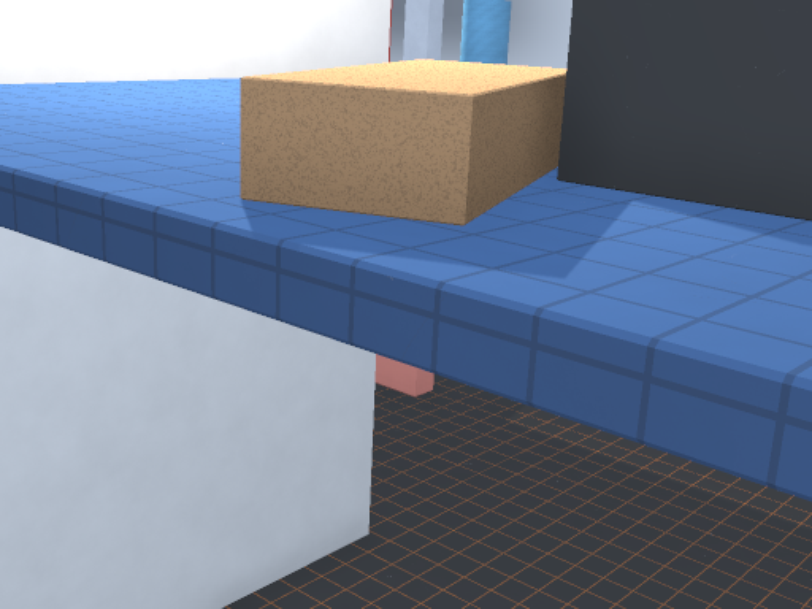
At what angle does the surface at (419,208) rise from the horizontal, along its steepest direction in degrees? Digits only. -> 90
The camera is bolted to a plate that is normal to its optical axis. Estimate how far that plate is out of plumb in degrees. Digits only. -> 16
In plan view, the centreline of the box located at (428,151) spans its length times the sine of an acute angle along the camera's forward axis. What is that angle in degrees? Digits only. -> 70
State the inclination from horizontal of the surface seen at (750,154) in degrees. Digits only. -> 90
